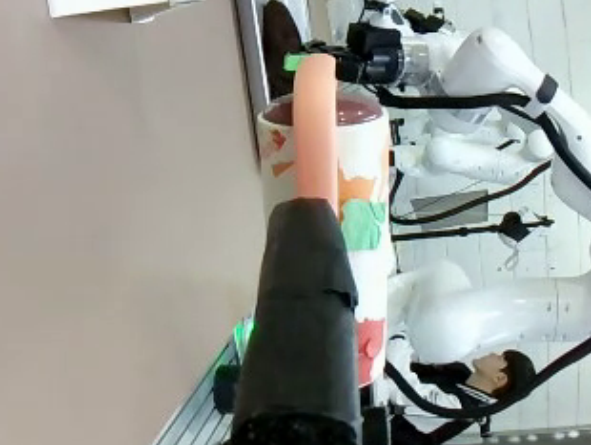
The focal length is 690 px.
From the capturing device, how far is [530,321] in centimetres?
106.0

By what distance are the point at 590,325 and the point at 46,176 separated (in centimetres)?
90.3

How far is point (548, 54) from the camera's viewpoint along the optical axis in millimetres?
3667

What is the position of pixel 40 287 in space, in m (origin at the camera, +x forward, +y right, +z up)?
(0.408, -0.157, -0.040)

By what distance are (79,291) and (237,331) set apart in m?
0.326

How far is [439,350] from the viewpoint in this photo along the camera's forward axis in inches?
42.32

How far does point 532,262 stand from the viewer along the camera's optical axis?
3907 mm

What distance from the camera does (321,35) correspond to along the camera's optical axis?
92.52 inches

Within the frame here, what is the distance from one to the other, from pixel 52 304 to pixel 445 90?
760mm

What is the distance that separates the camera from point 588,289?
1049 mm

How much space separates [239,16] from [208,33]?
4.64 inches

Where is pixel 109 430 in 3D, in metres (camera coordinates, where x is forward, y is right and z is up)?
(0.472, -0.133, -0.150)

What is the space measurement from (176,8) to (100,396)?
38.0 centimetres

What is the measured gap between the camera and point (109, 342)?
1.595ft

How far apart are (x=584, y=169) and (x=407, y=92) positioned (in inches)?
11.72

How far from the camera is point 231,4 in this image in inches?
32.60

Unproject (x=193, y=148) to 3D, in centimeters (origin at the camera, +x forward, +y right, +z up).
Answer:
(67.3, -10.0, 7.3)

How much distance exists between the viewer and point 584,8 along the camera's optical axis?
3.539 metres
